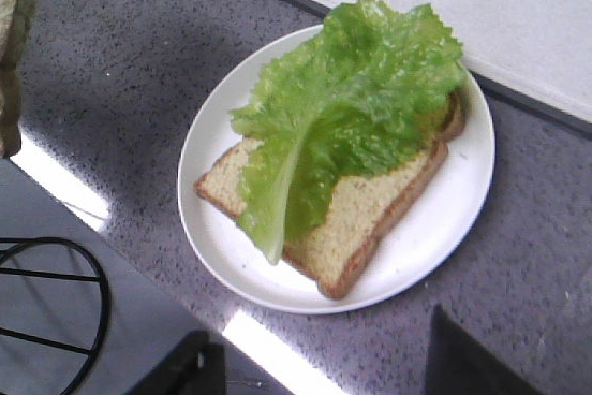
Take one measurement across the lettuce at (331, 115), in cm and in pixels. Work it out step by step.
Actual span ≈ 13.9 cm
Edge pixels: (239, 191), (443, 24)
Span in pixels = √((443 - 239)² + (191 - 24)²) = 264 px
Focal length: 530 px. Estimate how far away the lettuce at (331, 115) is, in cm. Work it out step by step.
Distance = focal length × actual span / span in pixels = 530 × 13.9 / 264 = 27.9 cm
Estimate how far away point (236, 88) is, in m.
0.343
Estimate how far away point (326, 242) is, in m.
0.281
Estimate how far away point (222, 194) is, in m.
0.311
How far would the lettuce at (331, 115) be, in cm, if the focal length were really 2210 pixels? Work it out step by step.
Distance = focal length × actual span / span in pixels = 2210 × 13.9 / 264 = 116.4 cm
